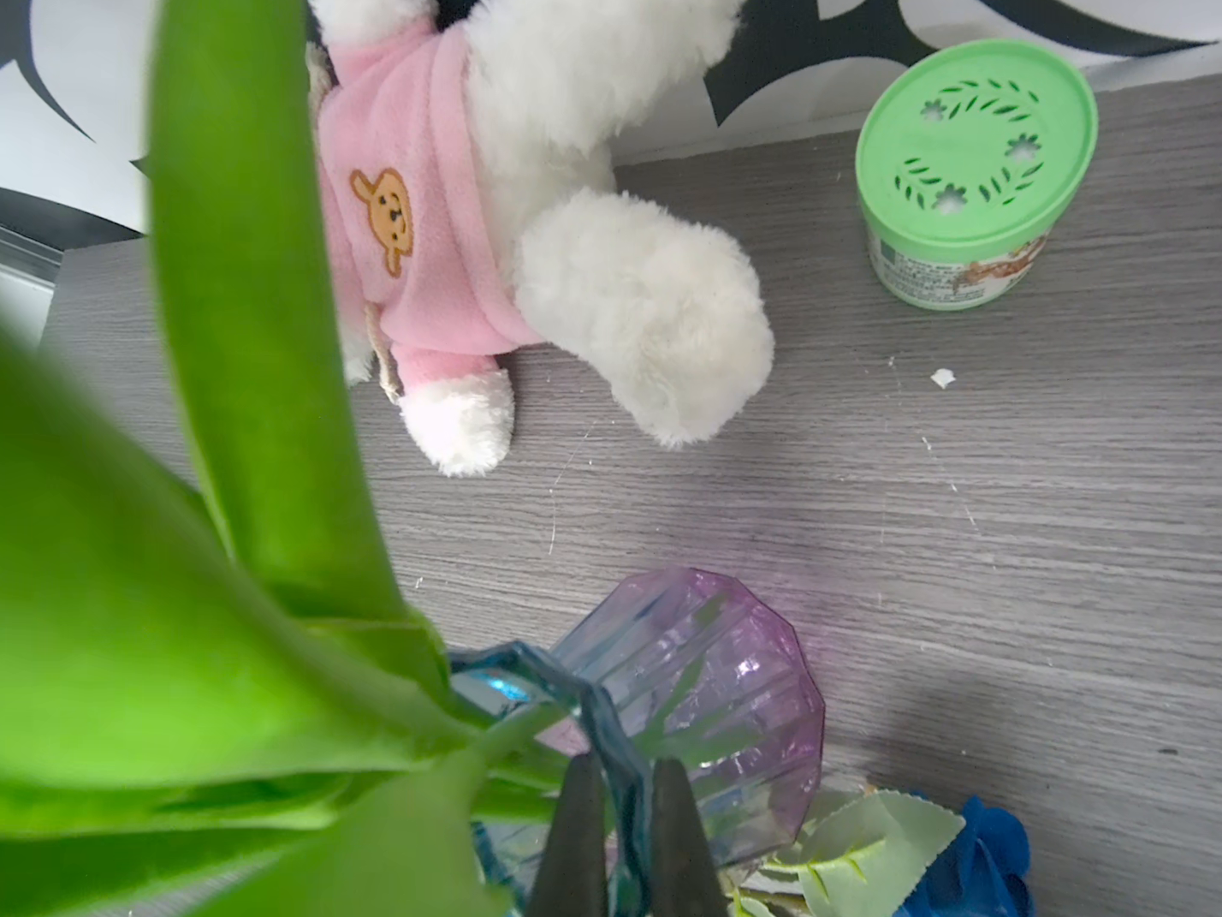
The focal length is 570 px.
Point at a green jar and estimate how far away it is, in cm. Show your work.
Position in the image: (975, 163)
Edge pixels: (869, 111), (1055, 224)
Size in the image = sqrt((1055 - 869)**2 + (224 - 111)**2) = 218 px
True size ~ 6.9 cm
Distance from the camera = focal length * true size / size in the image = 570 * 6.9 / 218 = 18.0 cm
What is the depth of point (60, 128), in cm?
38.2
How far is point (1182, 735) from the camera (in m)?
0.18
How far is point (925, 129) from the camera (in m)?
0.19
